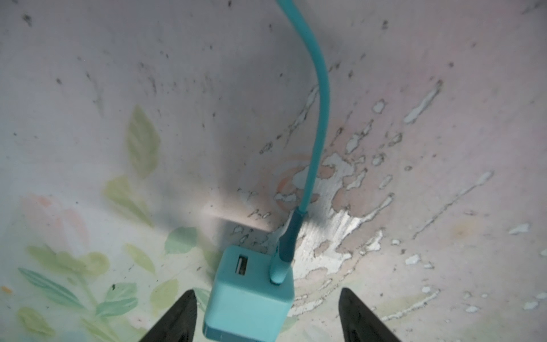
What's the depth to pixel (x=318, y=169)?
Approximately 8.6 cm.
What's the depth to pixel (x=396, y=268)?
Approximately 10.6 cm.
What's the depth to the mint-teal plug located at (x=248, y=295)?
Approximately 8.7 cm.
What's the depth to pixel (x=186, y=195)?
Approximately 9.7 cm.
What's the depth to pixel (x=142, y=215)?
Approximately 10.4 cm.
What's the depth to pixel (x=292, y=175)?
Approximately 8.8 cm.
